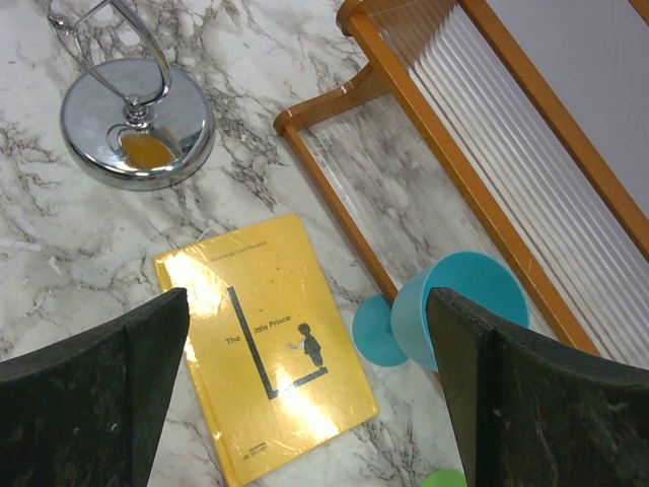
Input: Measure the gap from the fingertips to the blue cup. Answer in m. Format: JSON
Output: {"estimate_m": 0.281}
